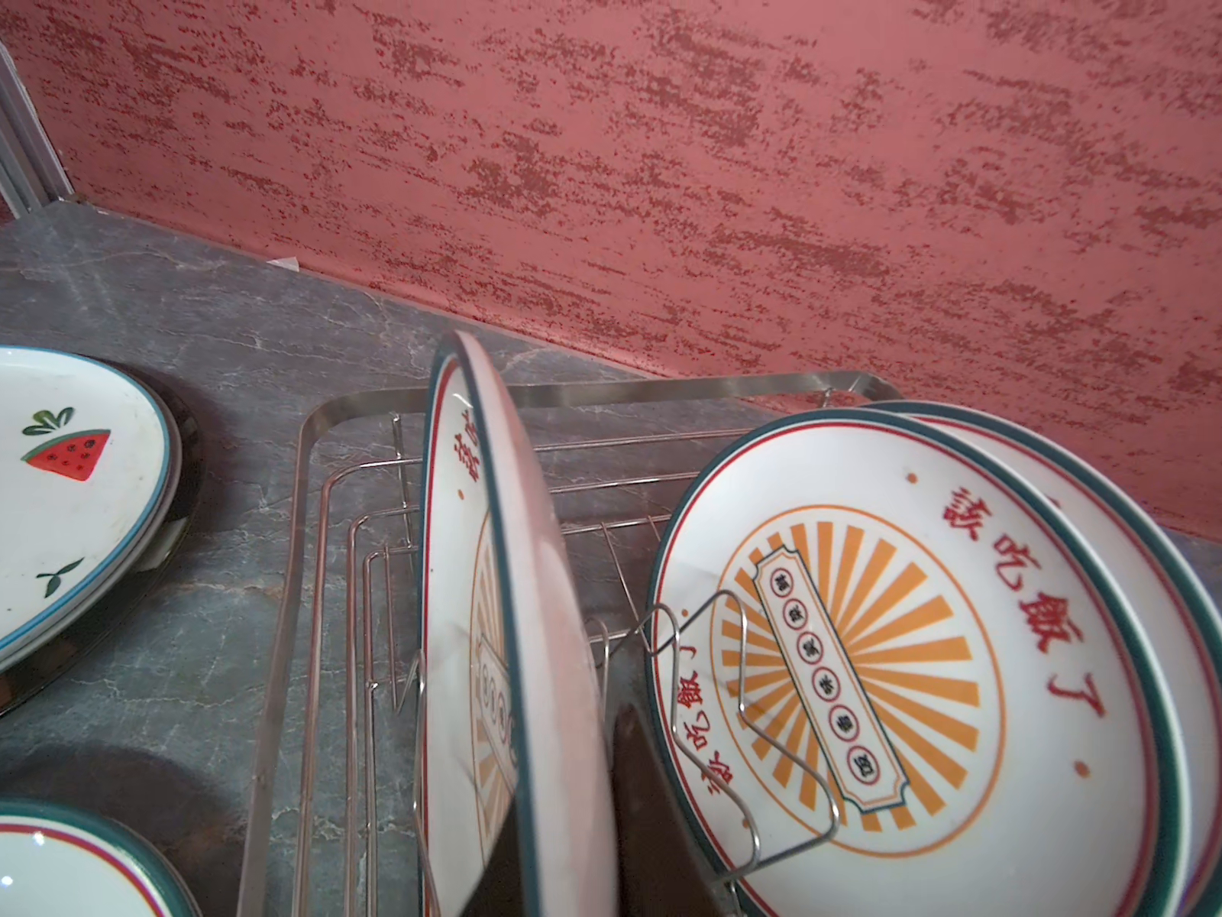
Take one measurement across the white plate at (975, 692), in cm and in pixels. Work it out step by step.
True size ≈ 17.4 cm
Edges: (649, 663), (1155, 663)
Size in pixels = 1155 - 649 = 506 px
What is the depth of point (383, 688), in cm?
24.9
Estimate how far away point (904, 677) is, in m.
0.172
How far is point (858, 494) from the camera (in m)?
0.191
